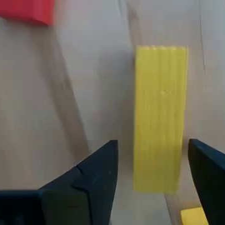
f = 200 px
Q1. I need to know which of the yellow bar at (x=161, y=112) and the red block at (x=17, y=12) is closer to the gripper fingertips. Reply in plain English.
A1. It's the yellow bar that's closer.

